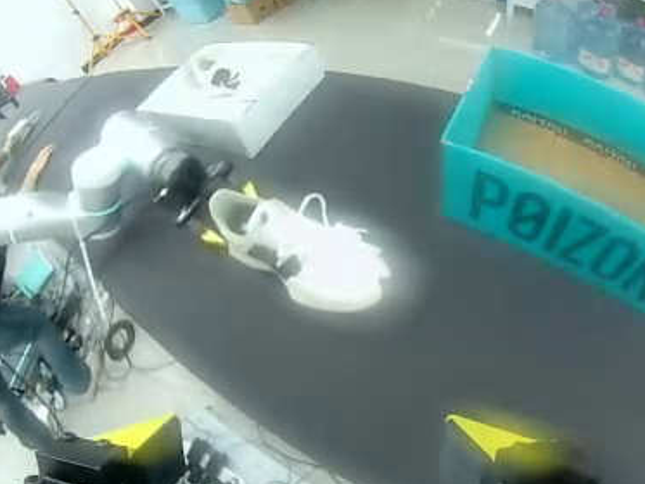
farther item, the point at (443, 87) vs the point at (256, 12)	the point at (256, 12)
camera-to-point at (360, 171) distance	0.632 metres
farther from viewpoint the point at (474, 21) vs the point at (402, 337)	the point at (474, 21)
